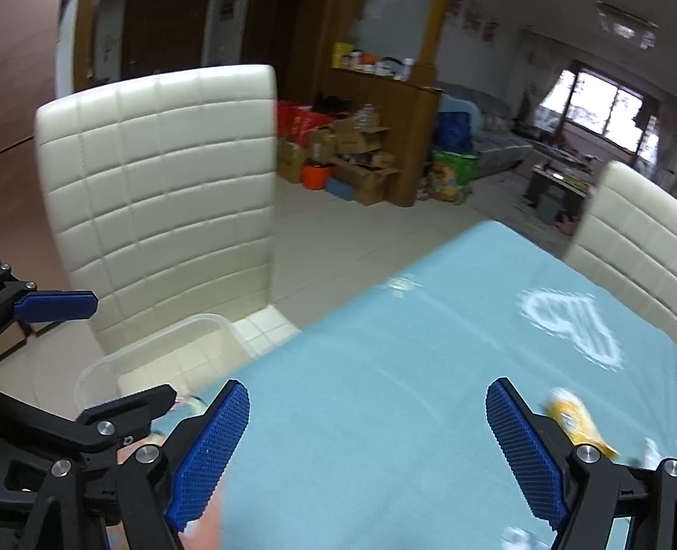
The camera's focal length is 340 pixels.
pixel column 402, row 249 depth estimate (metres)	1.88
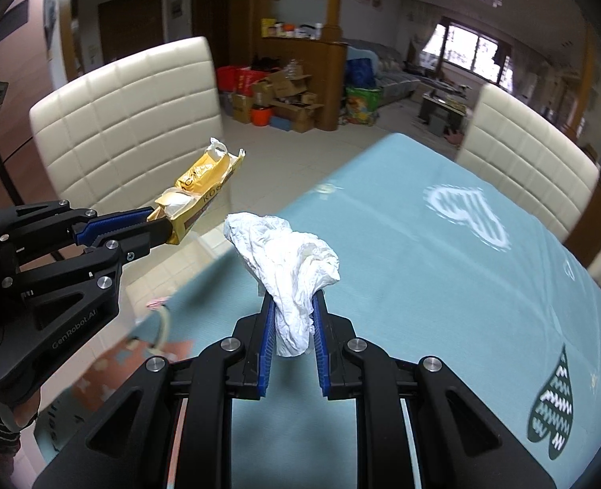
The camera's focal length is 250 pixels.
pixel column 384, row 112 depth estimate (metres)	2.65
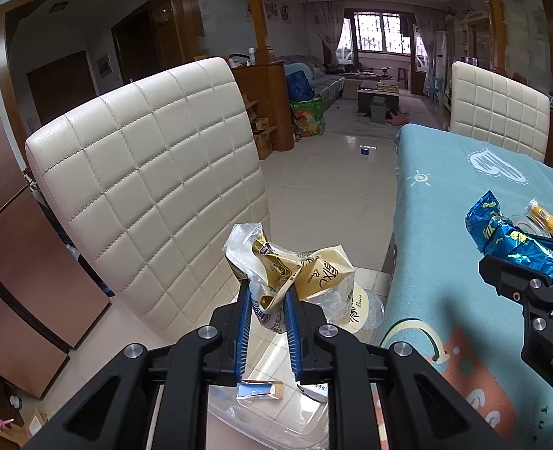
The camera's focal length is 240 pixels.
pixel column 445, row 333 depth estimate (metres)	0.15
